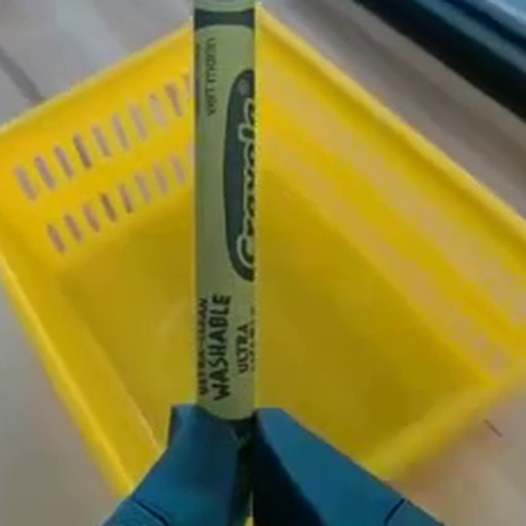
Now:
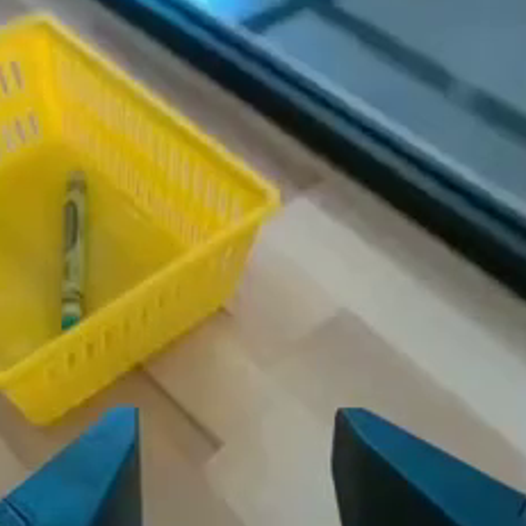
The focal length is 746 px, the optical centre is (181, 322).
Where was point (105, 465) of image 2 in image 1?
on the gripper
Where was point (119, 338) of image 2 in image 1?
hidden
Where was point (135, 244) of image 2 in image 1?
[360, 312]
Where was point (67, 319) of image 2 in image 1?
hidden
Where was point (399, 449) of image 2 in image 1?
on the gripper
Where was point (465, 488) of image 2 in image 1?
on the gripper
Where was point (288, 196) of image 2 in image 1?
out of view
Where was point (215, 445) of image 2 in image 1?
out of view
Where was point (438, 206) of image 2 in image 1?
out of view
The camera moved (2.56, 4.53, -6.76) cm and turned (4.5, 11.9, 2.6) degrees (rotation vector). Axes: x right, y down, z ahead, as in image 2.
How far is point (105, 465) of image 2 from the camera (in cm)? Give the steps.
Match in image 1: it moves with the camera, so can't triangulate
Depth ≈ 8.3 cm
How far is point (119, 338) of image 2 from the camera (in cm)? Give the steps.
Match in image 1: hidden, so can't triangulate
Depth ≈ 23.8 cm
